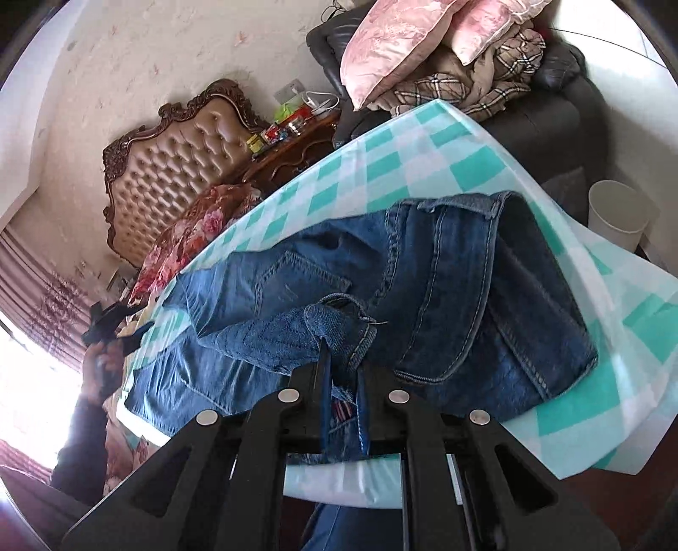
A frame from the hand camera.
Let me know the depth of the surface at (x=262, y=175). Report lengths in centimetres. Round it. 117cm
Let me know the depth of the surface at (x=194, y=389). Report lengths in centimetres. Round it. 33cm
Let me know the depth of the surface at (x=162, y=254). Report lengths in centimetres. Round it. 157cm
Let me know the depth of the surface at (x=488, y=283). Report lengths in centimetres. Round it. 14cm
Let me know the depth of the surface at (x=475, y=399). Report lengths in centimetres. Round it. 13cm
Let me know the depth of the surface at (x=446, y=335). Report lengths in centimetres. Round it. 15cm
